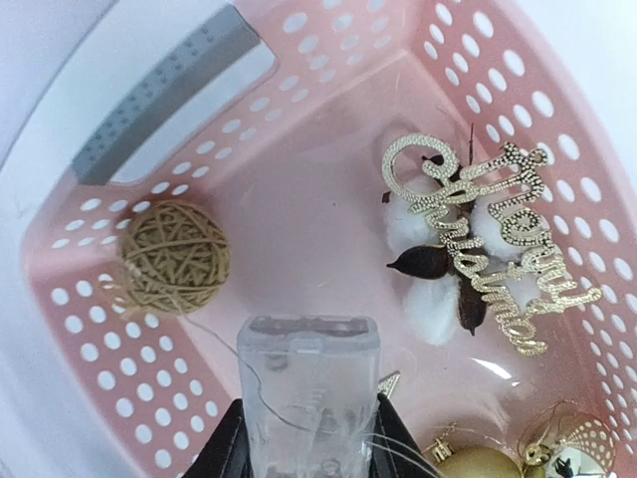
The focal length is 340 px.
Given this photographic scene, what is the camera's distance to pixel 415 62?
0.146m

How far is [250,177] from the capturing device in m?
0.172

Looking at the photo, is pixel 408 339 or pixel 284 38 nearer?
pixel 284 38

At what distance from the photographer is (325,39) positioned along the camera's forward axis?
0.362 ft

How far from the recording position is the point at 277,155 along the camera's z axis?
0.168 metres

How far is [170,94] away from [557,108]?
0.117 m

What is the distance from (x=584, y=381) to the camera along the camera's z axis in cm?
14.1

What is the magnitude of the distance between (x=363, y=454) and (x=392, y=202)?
0.335 feet

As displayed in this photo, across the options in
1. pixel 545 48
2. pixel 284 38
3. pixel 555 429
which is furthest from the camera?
pixel 555 429

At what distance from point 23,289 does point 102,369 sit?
0.194 meters

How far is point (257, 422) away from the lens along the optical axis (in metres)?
0.076

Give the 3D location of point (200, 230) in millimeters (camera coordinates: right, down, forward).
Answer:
(-48, -4, 143)

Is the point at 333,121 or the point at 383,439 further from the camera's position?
the point at 333,121

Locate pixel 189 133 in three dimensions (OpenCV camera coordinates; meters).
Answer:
(-0.046, -0.040, 0.120)

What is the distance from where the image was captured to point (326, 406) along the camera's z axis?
74 millimetres

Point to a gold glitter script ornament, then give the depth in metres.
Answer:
(544, 261), 0.113 metres

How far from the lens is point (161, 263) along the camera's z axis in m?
0.133

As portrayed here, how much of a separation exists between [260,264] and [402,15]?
0.445ft

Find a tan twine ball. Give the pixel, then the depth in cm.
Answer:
[174,259], 13.4 cm
